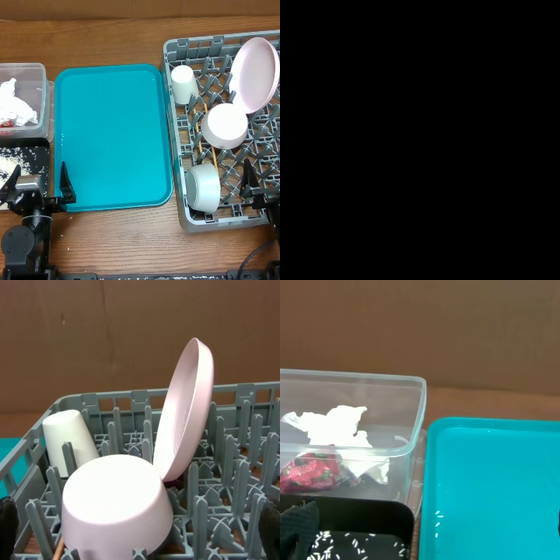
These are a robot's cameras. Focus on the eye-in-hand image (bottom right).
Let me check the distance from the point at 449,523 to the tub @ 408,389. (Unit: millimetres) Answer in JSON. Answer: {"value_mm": 197}
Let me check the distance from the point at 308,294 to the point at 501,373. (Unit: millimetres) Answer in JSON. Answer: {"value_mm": 468}
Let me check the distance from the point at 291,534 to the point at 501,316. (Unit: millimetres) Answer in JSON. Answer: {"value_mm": 549}
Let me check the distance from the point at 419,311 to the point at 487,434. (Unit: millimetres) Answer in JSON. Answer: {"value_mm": 306}
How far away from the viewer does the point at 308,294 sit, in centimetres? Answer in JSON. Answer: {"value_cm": 57.1}
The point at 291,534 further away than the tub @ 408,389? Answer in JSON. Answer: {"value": false}
